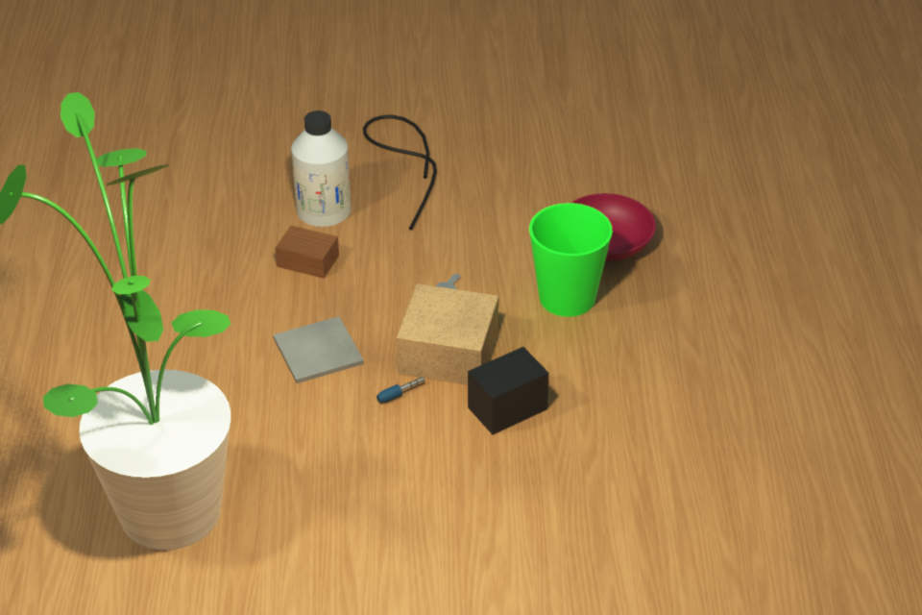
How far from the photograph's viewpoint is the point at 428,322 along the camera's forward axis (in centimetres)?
180.2

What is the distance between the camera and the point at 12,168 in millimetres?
2086

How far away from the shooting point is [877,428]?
5.772 feet

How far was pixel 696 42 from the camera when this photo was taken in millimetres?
2285

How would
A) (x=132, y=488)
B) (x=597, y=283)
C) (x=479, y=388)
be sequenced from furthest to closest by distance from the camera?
(x=597, y=283) > (x=479, y=388) > (x=132, y=488)

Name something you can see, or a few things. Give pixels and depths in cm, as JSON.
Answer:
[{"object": "bottle", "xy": [321, 172], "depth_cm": 195.1}, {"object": "block", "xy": [507, 390], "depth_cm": 172.7}]

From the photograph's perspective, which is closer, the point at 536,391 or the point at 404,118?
the point at 536,391

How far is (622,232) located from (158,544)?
662mm

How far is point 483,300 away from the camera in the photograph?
182.8 centimetres

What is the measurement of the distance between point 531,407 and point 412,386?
0.420ft

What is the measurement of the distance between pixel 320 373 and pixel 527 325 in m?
0.233

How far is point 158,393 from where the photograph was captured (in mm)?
1575

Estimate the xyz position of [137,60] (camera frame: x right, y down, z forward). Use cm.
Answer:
(-41.9, -32.1, 225.9)

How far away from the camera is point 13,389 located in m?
1.805

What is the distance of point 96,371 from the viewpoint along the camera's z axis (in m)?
1.825

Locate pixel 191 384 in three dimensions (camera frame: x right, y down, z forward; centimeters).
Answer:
(-25.3, 7.2, 163.2)

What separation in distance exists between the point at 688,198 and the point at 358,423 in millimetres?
521

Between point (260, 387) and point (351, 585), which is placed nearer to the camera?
point (351, 585)
